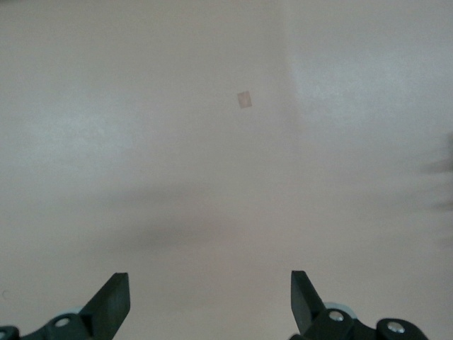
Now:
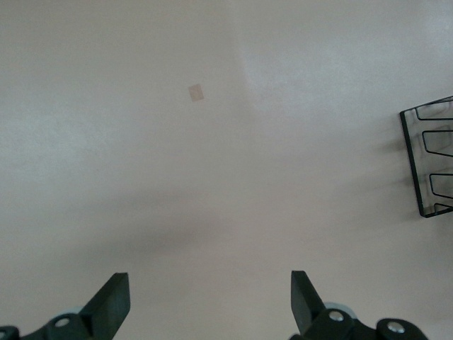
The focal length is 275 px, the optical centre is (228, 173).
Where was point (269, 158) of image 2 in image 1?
[314, 170]
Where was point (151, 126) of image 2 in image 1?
[197, 130]
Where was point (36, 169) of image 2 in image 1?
[82, 166]
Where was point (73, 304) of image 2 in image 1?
hidden
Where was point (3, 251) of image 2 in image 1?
[45, 243]
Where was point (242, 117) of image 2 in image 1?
[289, 127]
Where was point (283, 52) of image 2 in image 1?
[337, 62]
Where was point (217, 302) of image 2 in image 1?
[249, 313]
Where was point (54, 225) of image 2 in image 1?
[95, 222]
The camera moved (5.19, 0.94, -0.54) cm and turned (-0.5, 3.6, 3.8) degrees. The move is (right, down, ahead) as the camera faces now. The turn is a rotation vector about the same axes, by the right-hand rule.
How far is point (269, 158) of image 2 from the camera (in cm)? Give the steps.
Same point in image 1: (314, 170)
Lens distortion: small
With the camera's turn undone = (314, 170) rotated by (0.5, -3.6, -3.8) degrees = (295, 163)
Shift in x = 295 - 269 = 26 px
Pixels from centre = 295 - 228 = 67 px
Depth = (focal length × move right - pixels from centre × move ahead) / shift = (275 × 5.19 - 67 × (-0.54)) / 26 = (1427.25 - (-36.18)) / 26 = 1463.43 / 26 = 56.3 cm
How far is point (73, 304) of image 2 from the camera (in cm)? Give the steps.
Same point in image 1: hidden, so can't triangulate
Estimated depth ≈ 59.2 cm
